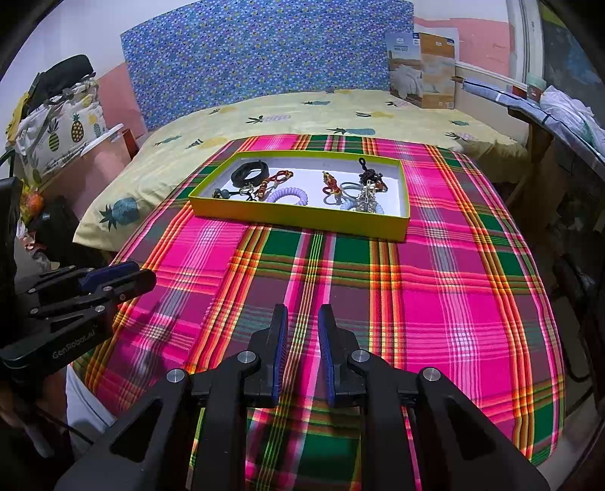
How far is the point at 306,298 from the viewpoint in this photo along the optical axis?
20.4 cm

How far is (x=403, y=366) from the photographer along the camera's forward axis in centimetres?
15.1

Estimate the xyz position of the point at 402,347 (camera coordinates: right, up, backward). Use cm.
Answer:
(8.0, -7.5, -16.2)

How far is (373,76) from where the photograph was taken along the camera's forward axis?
121.7 centimetres

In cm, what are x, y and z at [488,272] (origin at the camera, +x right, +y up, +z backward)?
(21.2, -2.1, -19.9)

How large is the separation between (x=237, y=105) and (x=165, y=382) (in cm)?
148.4

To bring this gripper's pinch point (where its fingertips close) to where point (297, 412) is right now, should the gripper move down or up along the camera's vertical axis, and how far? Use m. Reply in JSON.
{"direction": "down", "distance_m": 0.074}

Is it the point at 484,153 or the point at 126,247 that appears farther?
the point at 484,153

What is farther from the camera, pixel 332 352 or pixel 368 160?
pixel 368 160

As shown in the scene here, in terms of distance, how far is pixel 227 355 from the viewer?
17.0 centimetres

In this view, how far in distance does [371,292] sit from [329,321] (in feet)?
0.36

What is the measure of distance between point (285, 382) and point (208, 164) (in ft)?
1.42

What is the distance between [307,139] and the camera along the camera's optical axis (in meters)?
0.47

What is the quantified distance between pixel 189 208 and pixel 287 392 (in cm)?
29.3

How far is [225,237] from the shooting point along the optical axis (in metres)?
0.27

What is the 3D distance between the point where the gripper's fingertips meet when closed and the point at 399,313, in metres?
0.10

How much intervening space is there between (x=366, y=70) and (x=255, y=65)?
0.75m

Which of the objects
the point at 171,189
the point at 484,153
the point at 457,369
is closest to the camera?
the point at 457,369

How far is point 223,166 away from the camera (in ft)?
1.16

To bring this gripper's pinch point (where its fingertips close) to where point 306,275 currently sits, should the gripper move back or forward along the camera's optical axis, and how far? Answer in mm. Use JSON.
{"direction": "forward", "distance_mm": 93}

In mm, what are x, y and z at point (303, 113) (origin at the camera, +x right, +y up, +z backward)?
(13, 639, -929)

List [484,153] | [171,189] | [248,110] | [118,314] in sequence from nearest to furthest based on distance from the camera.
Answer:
[118,314] → [171,189] → [484,153] → [248,110]

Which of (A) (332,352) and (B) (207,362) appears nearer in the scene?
(A) (332,352)

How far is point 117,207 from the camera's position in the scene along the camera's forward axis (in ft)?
1.80

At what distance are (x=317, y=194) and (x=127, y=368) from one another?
0.31m

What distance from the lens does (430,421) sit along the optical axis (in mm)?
47

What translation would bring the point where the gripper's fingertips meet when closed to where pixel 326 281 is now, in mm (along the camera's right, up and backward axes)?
(23, 11, -87)
